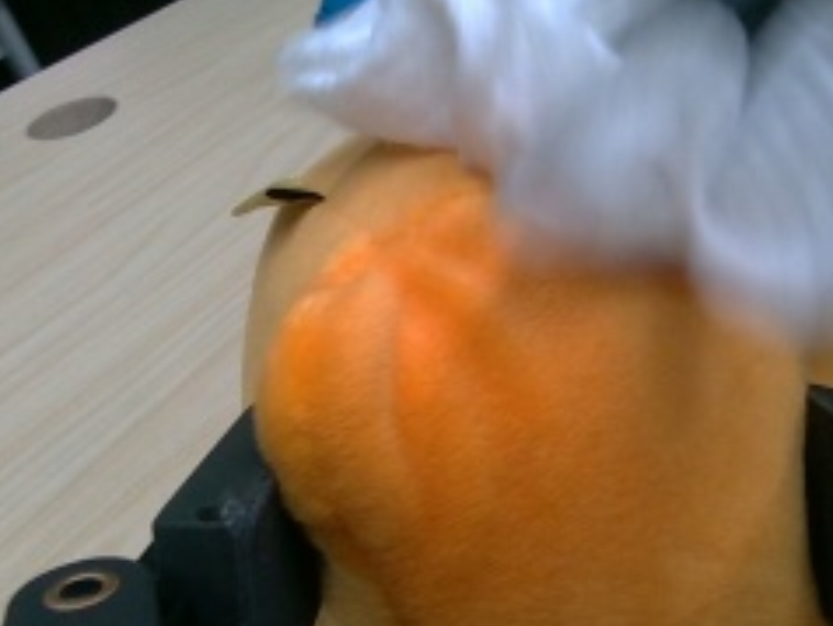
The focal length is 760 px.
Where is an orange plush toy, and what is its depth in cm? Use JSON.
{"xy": [533, 428], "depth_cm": 7.1}
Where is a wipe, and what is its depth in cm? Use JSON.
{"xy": [698, 148], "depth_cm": 7.6}
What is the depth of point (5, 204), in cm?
35.9
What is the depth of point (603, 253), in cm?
7.7
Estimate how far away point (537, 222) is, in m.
0.076
